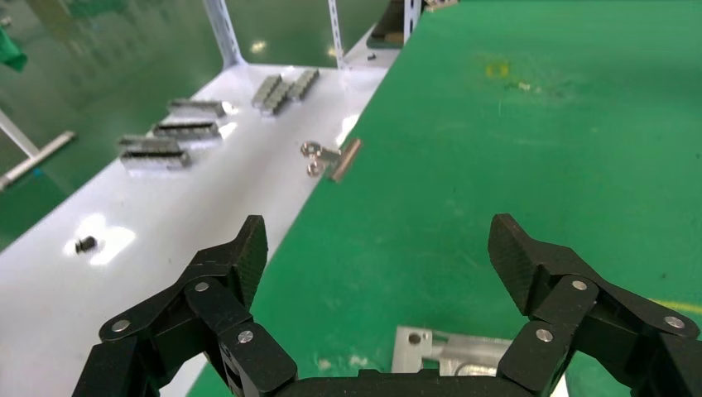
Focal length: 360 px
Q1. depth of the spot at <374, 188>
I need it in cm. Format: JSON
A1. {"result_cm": 35.1}

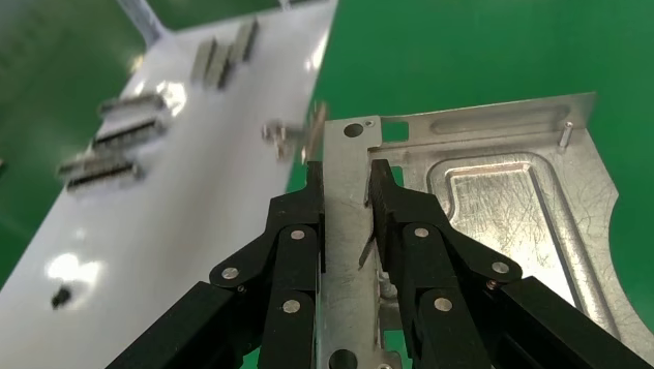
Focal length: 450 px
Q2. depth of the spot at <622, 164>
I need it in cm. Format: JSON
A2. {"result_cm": 30.4}

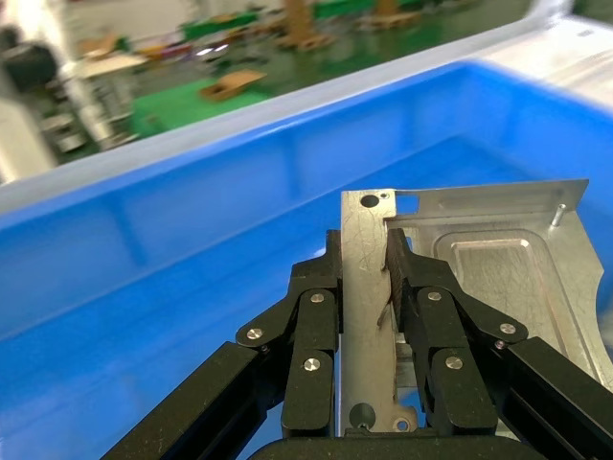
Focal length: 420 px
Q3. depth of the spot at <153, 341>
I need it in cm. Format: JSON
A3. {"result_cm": 27.6}

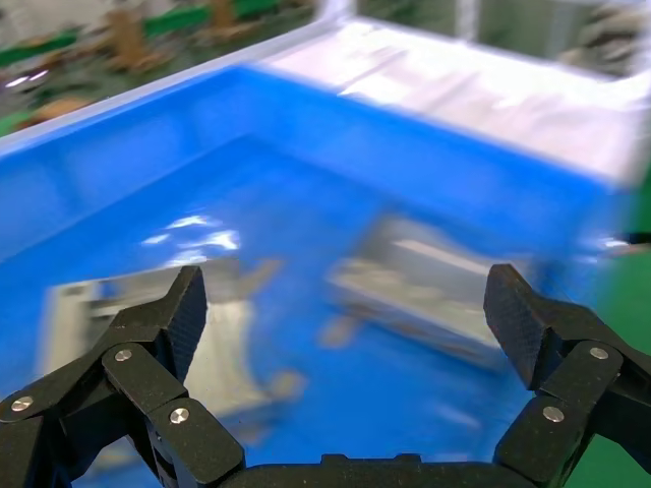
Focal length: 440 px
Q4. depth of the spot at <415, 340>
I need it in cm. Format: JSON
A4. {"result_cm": 31.3}

